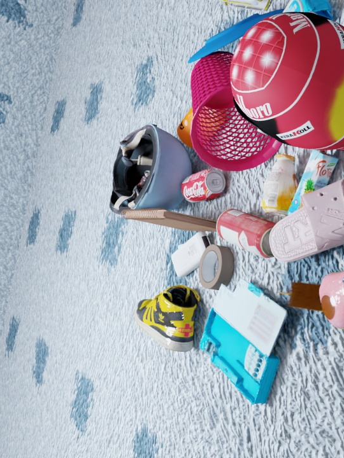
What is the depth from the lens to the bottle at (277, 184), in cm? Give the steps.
Edge pixels: (291, 155), (269, 213)
Real span parallel to the image plane: about 11.2 cm
Span in the image = sqrt((291 - 269)^2 + (213 - 155)^2) = 62 px
Focal length: about 580 px
Depth = focal length * real span / span in the image = 580 * 11.2 / 62 = 104.8 cm
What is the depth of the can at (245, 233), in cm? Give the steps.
Edge pixels: (216, 230), (268, 249)
Real span parallel to the image plane: about 10.4 cm
Span in the image = sqrt((268 - 216)^2 + (249 - 230)^2) = 55 px
Depth = focal length * real span / span in the image = 580 * 10.4 / 55 = 109.7 cm
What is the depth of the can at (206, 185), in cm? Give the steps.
Edge pixels: (181, 190), (226, 180)
Real span parallel to the image plane: about 10.2 cm
Span in the image = sqrt((226 - 181)^2 + (190 - 180)^2) = 46 px
Depth = focal length * real span / span in the image = 580 * 10.2 / 46 = 128.6 cm
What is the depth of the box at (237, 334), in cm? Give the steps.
Edge pixels: (222, 285), (265, 402)
Real span parallel to the image plane: about 23.3 cm
Span in the image = sqrt((265 - 222)^2 + (402 - 285)^2) = 125 px
Depth = focal length * real span / span in the image = 580 * 23.3 / 125 = 108.1 cm
